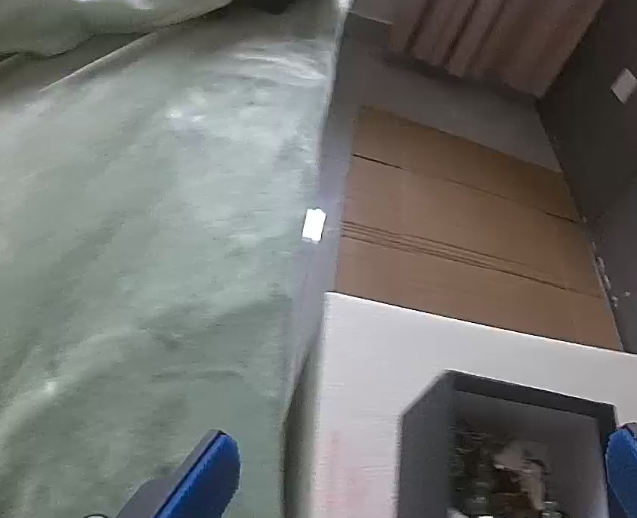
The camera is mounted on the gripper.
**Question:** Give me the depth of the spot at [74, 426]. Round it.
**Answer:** 0.20 m.

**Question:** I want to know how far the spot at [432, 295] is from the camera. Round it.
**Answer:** 0.90 m.

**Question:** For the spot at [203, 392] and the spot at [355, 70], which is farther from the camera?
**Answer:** The spot at [355, 70].

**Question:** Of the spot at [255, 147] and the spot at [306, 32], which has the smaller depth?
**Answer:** The spot at [255, 147].

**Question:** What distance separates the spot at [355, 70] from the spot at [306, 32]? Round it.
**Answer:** 0.94 m.

